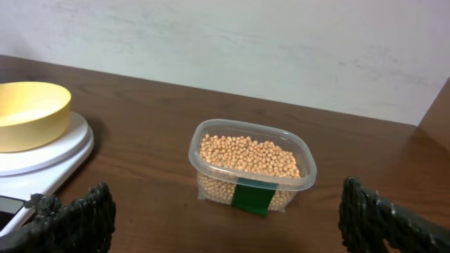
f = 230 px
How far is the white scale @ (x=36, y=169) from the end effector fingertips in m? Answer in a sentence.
The separation between the fingertips and the white scale measures 0.285 m.

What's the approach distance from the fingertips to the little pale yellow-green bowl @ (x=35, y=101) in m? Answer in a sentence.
The gripper's remaining advance to be level with the little pale yellow-green bowl is 0.234 m.

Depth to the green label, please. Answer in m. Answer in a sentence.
The camera's distance to the green label comes out to 0.278 m.

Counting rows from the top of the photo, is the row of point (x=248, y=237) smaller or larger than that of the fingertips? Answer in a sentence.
The row number is larger for point (x=248, y=237).

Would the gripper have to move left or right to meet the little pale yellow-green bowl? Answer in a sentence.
Aligning the TCP with the little pale yellow-green bowl requires a shift to the left.

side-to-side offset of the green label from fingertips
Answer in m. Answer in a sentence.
The off-center distance of the green label from the gripper centerline is 0.035 m to the right.

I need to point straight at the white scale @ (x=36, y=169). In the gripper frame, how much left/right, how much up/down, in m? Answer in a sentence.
The alignment correction needed for the white scale @ (x=36, y=169) in the gripper's frame is 0.224 m to the left and 0.089 m down.

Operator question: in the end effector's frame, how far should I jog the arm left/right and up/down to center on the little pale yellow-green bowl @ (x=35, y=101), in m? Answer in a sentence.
The alignment correction needed for the little pale yellow-green bowl @ (x=35, y=101) in the gripper's own frame is 0.269 m to the left and 0.032 m down.

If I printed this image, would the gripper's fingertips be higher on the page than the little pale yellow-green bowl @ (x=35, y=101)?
No.

